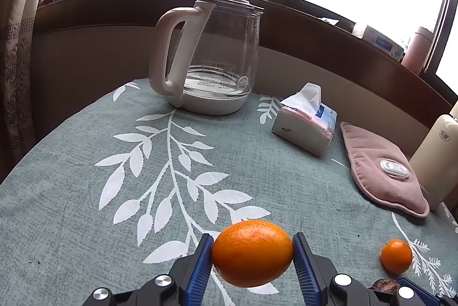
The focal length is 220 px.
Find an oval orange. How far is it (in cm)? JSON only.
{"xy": [252, 253], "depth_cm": 10.3}
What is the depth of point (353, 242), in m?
0.220
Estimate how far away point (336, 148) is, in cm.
38.2
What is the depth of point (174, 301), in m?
0.069
